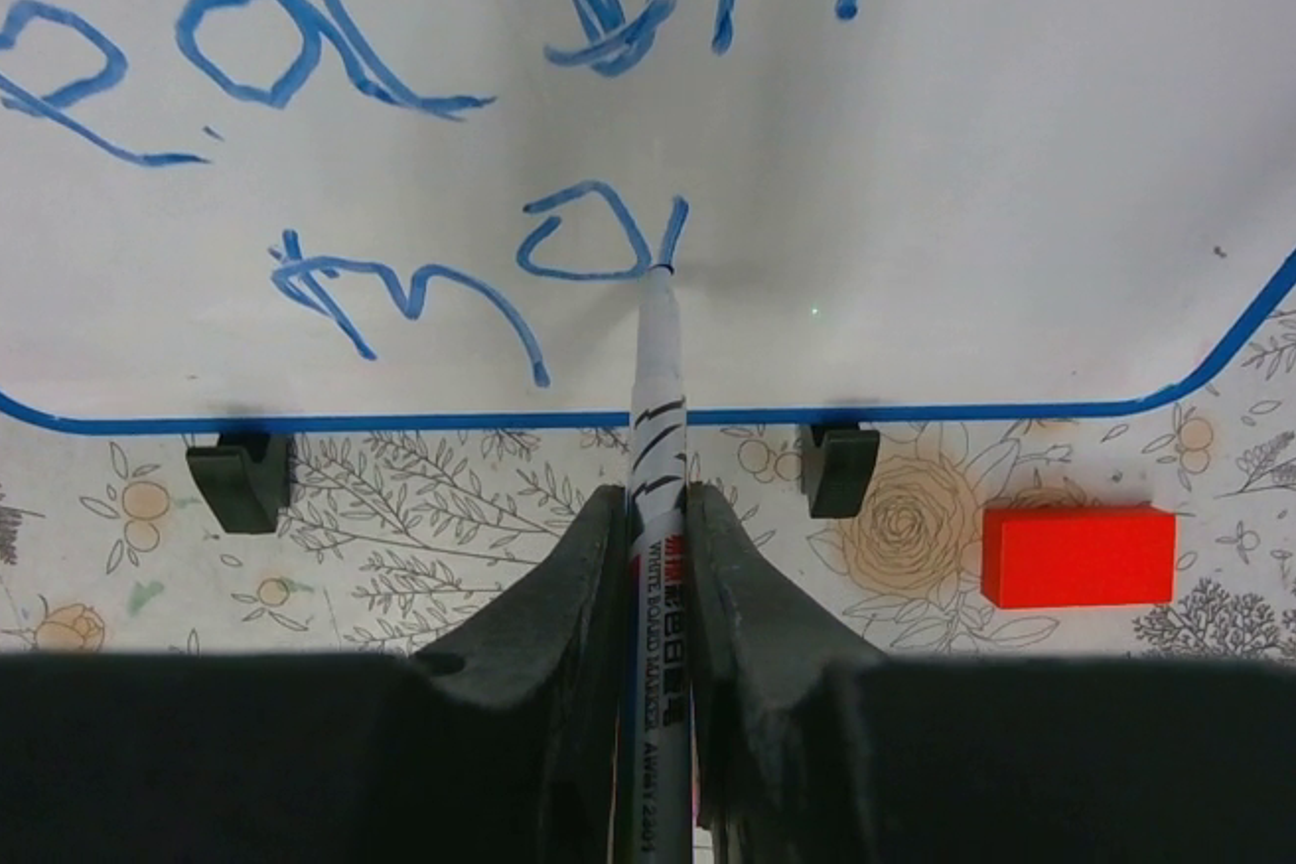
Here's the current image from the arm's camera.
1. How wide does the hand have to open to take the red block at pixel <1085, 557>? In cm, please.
Something like 2.7 centimetres.
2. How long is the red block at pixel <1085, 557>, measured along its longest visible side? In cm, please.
Roughly 5.2 centimetres at its longest.
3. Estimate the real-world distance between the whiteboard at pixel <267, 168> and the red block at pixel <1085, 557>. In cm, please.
It comes to 22.1 centimetres.
